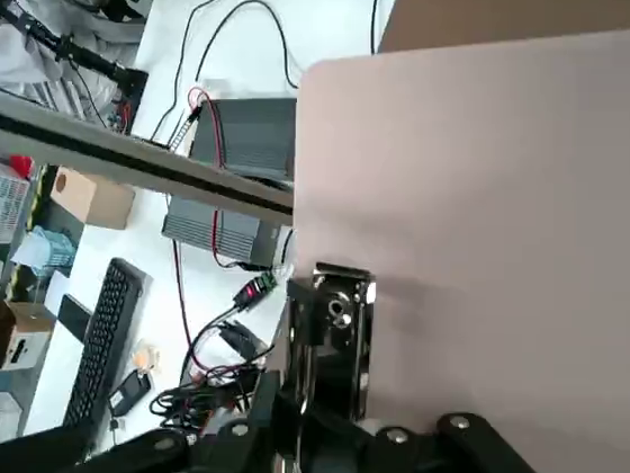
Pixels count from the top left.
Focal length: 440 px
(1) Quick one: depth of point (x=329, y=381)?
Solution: 0.117 metres
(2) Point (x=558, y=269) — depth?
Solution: 0.108 metres
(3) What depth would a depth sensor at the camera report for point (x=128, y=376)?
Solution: 0.881 metres
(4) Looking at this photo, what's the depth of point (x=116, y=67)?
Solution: 0.996 metres
